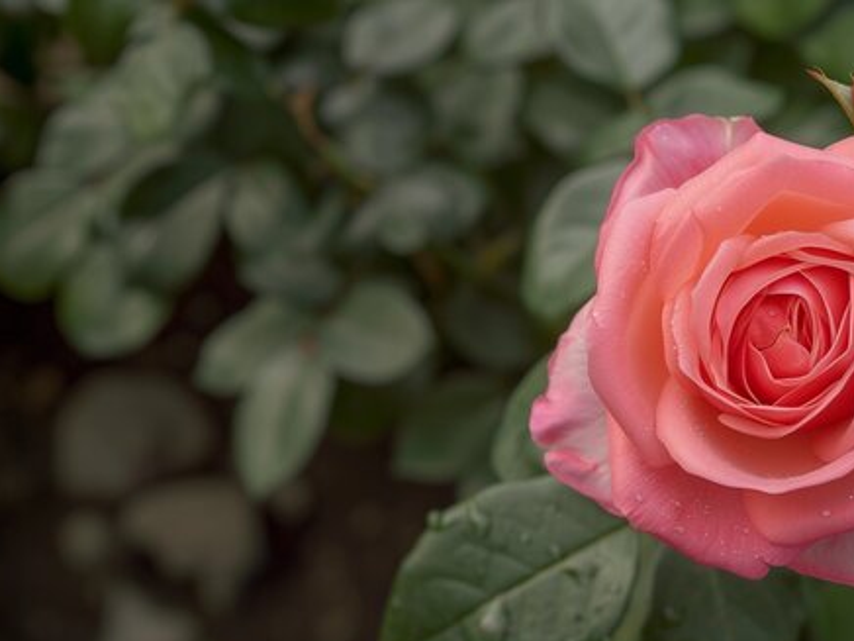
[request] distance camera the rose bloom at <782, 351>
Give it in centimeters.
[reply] Maybe 33 cm.
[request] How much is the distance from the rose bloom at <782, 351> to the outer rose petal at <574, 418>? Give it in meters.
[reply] roughly 0.04 m
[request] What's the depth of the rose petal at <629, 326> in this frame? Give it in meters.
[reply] Its depth is about 0.33 m.
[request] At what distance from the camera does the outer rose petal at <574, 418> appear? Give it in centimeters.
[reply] The outer rose petal at <574, 418> sits about 35 cm away.
